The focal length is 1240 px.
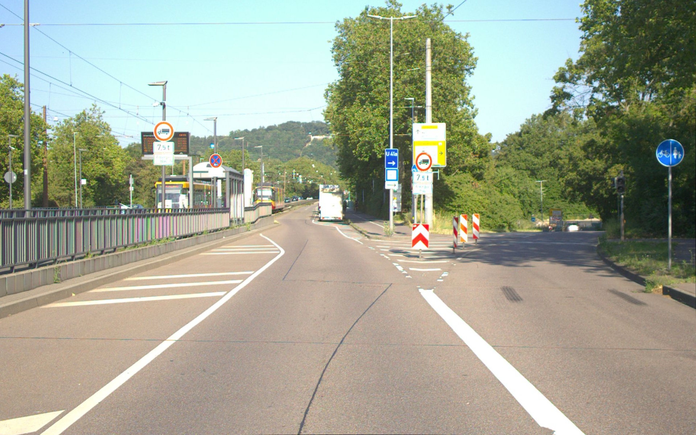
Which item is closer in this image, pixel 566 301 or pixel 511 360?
pixel 511 360

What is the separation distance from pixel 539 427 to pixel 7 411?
154 inches

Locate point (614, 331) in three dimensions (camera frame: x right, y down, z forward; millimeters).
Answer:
(3545, 1543, 16343)

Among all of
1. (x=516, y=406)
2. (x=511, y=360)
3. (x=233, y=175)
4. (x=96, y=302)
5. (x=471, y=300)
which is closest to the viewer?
(x=516, y=406)

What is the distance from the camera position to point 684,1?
114 feet

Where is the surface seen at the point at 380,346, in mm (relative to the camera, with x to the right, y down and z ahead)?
(387, 1481, 13868)

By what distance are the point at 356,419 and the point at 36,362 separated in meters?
4.25

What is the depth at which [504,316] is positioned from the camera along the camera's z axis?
18.2 metres

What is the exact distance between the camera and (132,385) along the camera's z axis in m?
10.7

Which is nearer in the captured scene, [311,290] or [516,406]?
[516,406]

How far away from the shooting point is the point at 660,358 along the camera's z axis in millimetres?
13255

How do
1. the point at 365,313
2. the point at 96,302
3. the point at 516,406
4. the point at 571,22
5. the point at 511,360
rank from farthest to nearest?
the point at 571,22 → the point at 96,302 → the point at 365,313 → the point at 511,360 → the point at 516,406

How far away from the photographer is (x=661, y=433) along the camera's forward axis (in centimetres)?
863

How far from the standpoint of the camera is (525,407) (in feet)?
31.8

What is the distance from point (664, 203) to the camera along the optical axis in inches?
2517

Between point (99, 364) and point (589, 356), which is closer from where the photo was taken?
point (99, 364)

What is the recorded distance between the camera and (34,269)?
805 inches

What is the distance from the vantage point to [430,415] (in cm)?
923

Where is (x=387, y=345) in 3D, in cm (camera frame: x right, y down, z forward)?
(47, 149, 1409)

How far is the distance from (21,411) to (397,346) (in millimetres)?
5495

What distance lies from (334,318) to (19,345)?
517 centimetres

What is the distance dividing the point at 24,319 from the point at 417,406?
8350 millimetres

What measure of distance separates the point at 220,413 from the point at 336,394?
56.4 inches
